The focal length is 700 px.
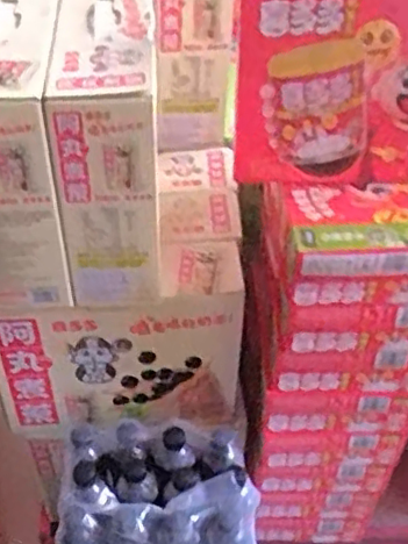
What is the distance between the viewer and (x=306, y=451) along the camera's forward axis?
1.042 meters

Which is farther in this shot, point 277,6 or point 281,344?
point 281,344

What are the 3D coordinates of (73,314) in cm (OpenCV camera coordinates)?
(-17.2, 5.7, 91.0)

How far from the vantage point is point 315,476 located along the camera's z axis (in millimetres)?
1092

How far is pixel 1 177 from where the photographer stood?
2.509 ft

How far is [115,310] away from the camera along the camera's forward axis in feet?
2.987

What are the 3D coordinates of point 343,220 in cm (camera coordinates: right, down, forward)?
(16.1, -5.5, 85.5)

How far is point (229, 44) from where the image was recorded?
1101 mm

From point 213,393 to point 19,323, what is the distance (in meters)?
0.313

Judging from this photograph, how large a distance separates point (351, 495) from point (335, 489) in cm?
3.7

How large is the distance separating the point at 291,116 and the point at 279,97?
0.027 metres

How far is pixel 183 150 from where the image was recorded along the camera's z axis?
46.61 inches

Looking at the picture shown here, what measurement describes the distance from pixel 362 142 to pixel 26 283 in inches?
17.27

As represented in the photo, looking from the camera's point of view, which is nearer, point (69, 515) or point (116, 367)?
point (69, 515)

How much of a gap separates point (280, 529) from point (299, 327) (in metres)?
0.503

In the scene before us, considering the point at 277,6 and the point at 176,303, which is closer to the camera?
the point at 277,6

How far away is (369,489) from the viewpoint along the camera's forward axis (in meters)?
1.121

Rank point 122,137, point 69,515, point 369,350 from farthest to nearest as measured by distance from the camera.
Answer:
1. point 369,350
2. point 69,515
3. point 122,137

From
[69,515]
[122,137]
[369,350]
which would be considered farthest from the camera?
[369,350]

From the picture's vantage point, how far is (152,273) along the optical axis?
861 mm

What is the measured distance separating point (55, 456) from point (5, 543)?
0.273 metres

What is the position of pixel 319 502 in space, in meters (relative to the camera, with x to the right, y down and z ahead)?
(0.196, 0.391, 1.147)

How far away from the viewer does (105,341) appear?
37.83 inches
